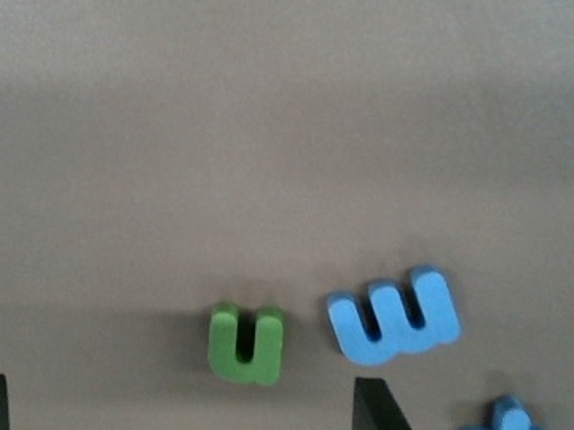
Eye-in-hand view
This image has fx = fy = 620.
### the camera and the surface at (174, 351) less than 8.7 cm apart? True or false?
False.

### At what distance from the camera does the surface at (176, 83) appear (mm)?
183 mm.

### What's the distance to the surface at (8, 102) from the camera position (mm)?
183 mm.

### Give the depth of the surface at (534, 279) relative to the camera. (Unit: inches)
8.0 in.

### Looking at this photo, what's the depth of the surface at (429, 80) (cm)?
18.5 cm.

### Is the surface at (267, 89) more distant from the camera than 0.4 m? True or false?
False.

